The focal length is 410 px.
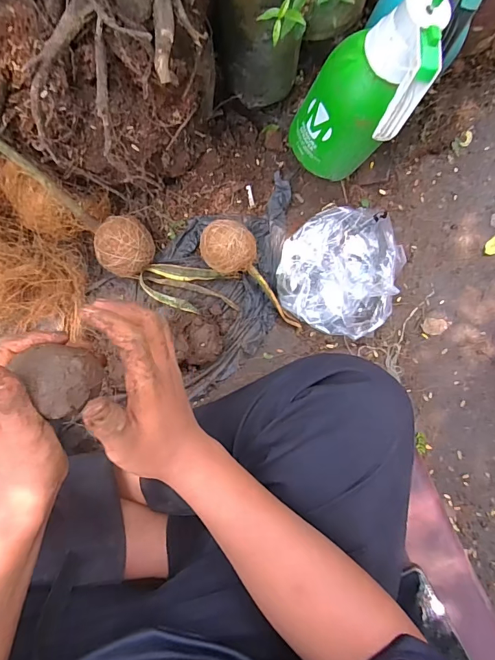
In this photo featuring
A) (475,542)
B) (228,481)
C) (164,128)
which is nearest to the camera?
(228,481)

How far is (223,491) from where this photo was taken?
331 millimetres

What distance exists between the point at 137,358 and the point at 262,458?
6.34 inches

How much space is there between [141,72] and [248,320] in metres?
0.350

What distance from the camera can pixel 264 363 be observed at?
0.632 meters

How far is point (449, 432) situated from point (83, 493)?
0.524 m

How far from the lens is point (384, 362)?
0.638 m

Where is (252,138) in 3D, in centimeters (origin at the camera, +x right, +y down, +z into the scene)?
(0.8, -31.4, 66.6)

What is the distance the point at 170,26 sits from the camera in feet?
1.299

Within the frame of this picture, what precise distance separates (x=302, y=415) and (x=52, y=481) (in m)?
0.209

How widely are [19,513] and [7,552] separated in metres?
0.027

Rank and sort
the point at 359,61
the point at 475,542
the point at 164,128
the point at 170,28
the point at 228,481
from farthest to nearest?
the point at 475,542 → the point at 164,128 → the point at 359,61 → the point at 170,28 → the point at 228,481

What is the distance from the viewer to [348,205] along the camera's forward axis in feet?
2.238

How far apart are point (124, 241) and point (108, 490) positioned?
0.329 metres

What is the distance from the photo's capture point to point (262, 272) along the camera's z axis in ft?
2.127

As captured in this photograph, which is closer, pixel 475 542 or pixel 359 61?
pixel 359 61

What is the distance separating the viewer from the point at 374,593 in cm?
32.5

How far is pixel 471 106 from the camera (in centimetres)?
71.9

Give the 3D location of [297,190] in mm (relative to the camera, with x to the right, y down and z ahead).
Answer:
(83, -232, 678)

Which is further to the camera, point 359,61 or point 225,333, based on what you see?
point 225,333

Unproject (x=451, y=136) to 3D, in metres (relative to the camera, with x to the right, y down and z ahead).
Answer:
(0.355, -0.336, 0.705)

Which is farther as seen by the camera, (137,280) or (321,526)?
(137,280)

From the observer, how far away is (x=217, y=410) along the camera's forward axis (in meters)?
0.478
